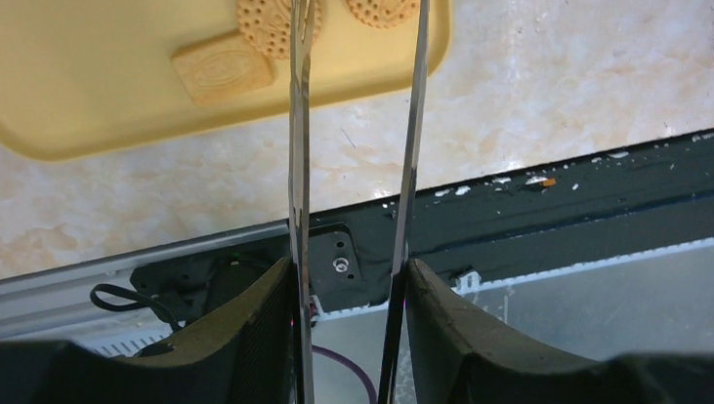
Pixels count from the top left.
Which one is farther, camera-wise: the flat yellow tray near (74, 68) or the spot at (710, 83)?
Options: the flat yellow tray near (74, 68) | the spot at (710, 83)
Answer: the spot at (710, 83)
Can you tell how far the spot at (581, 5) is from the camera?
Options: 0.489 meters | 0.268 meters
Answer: 0.268 meters
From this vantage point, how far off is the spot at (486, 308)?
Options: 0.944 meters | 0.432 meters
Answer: 0.432 meters
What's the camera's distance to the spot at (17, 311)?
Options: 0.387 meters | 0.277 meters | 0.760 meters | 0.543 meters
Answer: 0.387 meters
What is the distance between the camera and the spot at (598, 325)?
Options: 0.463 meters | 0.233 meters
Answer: 0.463 meters
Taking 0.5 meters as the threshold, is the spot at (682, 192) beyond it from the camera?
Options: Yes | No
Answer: No
